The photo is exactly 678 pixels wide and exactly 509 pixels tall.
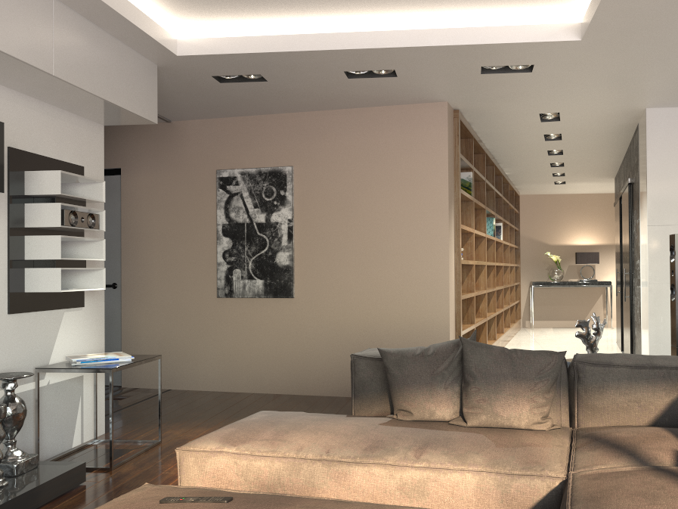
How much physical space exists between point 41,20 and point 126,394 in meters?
3.65

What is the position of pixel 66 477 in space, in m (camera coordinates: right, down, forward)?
(-1.34, 1.10, 3.43)

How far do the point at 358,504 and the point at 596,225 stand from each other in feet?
36.5

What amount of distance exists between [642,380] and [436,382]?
897 millimetres

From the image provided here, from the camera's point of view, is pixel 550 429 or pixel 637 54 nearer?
pixel 550 429

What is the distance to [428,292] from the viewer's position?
553cm

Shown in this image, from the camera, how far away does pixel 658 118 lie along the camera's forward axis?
5.58m

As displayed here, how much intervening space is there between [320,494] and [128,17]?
2.82 meters

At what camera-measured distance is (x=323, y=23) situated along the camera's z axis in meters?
4.35

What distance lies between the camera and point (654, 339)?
218 inches

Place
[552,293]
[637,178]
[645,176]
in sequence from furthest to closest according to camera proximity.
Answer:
[552,293] > [637,178] > [645,176]

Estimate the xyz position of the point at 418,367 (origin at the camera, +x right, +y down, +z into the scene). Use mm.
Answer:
(357, 511, 2972)

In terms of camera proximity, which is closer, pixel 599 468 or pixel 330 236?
pixel 599 468

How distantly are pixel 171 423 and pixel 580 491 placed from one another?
3.57 m

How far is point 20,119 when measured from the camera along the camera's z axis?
12.8 feet

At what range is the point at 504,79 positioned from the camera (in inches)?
191

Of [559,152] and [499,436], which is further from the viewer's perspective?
[559,152]

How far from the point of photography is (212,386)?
6.23m

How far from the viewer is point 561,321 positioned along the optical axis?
39.6ft

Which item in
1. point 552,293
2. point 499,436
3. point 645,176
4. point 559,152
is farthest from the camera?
point 552,293

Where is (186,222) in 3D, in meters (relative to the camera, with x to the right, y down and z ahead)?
(-1.40, -0.29, 6.36)

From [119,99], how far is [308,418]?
7.69ft

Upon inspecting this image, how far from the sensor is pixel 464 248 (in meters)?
6.66
